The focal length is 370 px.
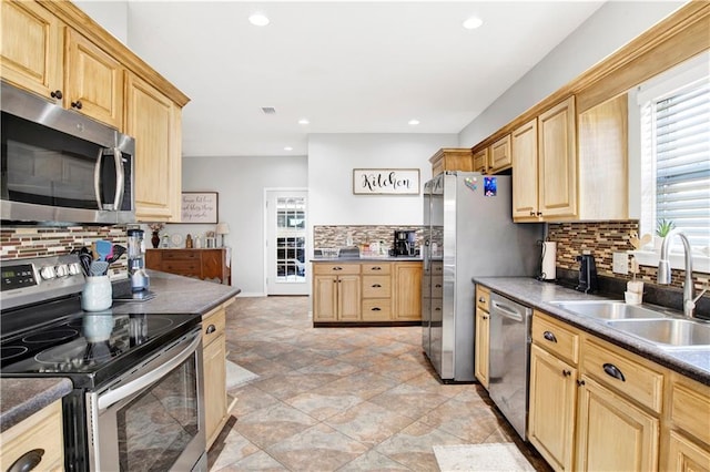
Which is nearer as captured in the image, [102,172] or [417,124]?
[102,172]

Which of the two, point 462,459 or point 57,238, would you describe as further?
point 462,459

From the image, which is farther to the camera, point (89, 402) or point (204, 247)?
point (204, 247)

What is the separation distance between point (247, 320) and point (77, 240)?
11.8ft

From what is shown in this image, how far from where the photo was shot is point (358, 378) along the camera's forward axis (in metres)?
3.23

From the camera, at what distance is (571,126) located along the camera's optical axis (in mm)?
2225

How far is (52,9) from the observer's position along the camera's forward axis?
1.42m

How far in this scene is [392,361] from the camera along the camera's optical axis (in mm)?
3645

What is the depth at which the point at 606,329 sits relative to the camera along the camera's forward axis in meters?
1.49

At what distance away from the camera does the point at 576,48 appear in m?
2.63

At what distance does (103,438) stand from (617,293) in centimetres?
261

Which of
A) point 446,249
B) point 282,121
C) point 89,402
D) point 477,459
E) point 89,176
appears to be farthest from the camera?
point 282,121

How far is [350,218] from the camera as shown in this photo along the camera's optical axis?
17.7ft

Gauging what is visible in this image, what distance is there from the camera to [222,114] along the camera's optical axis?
4.59 m

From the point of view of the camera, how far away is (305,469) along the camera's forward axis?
201 cm

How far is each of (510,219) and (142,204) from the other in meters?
2.69

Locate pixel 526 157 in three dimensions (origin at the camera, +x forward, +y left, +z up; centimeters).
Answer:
(275, -128, 58)

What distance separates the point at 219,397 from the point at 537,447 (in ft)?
5.95

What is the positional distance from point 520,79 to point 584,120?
1.51m

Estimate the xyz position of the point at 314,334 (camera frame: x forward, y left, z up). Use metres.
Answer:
(4.62, 0.51, -1.23)

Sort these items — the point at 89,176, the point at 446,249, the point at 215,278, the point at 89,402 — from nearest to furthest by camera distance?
the point at 89,402, the point at 89,176, the point at 446,249, the point at 215,278

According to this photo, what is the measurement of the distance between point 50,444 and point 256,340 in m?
3.43

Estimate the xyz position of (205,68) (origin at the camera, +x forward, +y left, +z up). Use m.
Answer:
(3.26, 1.32, 1.49)
